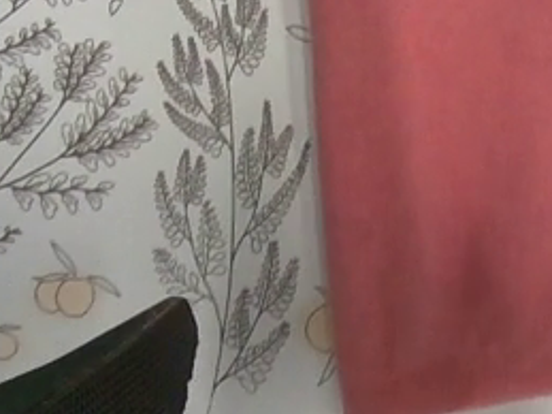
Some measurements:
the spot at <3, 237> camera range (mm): 208
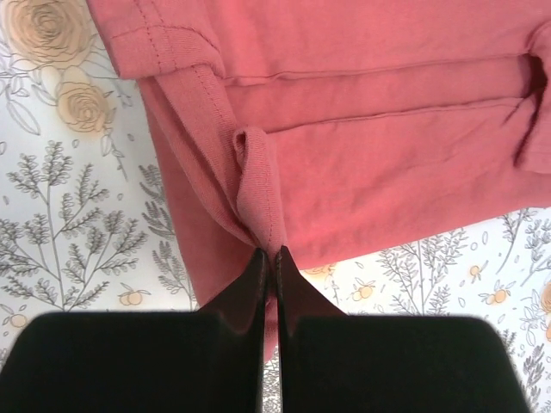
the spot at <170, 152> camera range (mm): 180
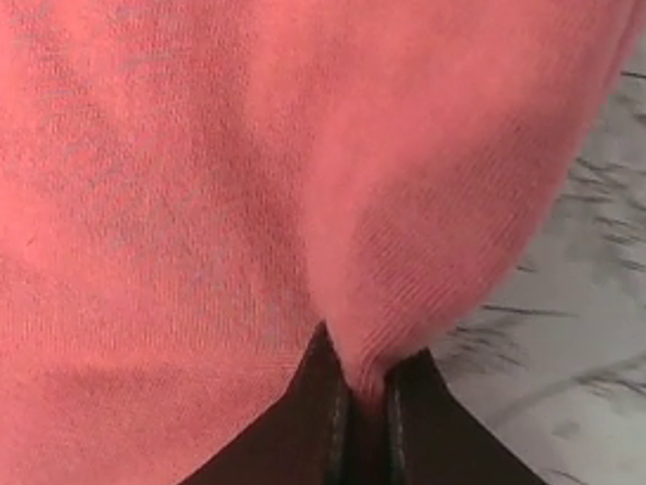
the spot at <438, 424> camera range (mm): 98
